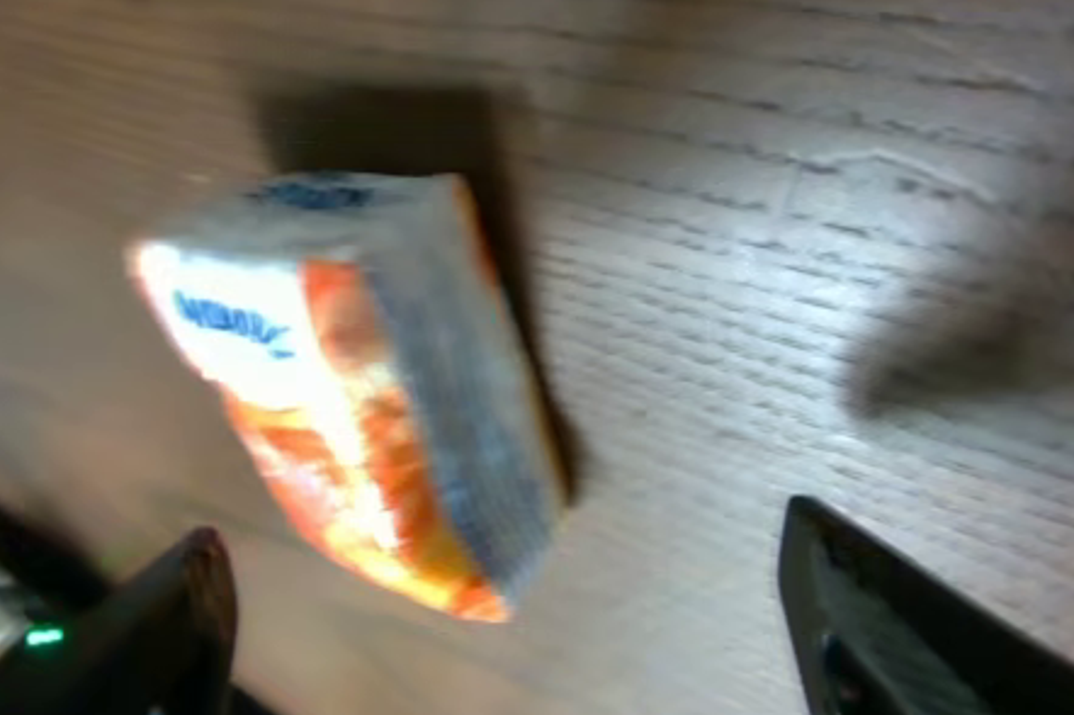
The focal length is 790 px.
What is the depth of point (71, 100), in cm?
16.4
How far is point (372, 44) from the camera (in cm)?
10.9
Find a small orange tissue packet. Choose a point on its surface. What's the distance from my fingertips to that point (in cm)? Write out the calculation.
Where the fingertips would meet: pixel (481, 580), depth: about 9.5 cm
Small orange tissue packet: pixel (321, 285), depth: about 9.6 cm
Ahead = object depth - fingertip depth = 9.6 - 9.5 = 0.1 cm
Right of the fingertips: about -1.9 cm
Down from the fingertips: about -3.5 cm
Distance = sqrt(ahead^2 + right^2 + down^2) = sqrt(0.1^2 + (-1.9)^2 + (-3.5)^2) = 4.0 cm
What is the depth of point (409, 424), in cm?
10.7
